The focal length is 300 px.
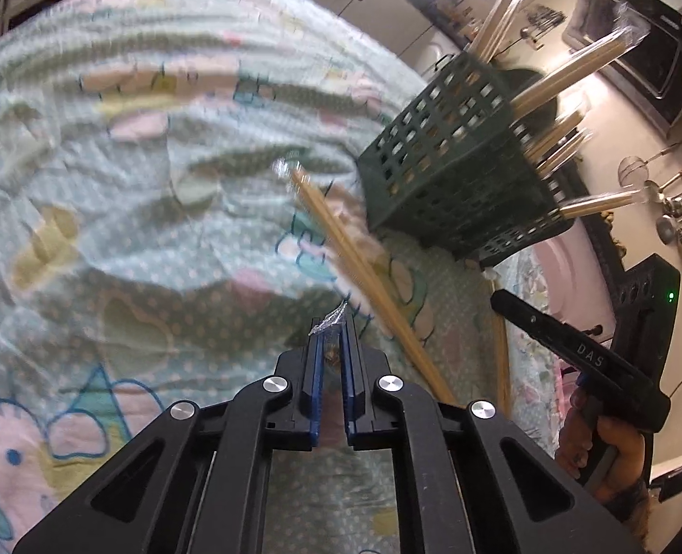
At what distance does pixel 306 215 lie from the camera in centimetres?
15.6

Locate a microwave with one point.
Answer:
(640, 57)

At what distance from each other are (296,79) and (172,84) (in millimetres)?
111

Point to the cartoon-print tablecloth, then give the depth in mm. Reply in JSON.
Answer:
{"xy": [111, 191], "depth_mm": 92}

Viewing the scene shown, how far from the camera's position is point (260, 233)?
0.133 metres

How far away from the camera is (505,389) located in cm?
22.7

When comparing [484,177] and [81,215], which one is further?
[484,177]

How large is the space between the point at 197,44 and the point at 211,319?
199 mm

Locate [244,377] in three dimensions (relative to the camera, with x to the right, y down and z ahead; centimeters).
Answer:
(-3.6, 3.9, 10.5)

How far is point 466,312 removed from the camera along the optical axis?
0.228 m

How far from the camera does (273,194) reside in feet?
0.480

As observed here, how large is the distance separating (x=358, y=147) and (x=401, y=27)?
1.517m

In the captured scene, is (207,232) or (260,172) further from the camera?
(260,172)

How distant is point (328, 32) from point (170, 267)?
1.301 feet

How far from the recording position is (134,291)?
0.088 meters

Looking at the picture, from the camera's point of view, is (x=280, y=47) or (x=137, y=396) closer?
(x=137, y=396)

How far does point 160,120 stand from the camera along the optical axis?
116 millimetres

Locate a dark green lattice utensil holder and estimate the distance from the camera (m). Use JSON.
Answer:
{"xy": [458, 177], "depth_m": 0.153}

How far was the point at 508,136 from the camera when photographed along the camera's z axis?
0.398 feet

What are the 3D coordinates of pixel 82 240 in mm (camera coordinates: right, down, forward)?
(-96, -12, 79)
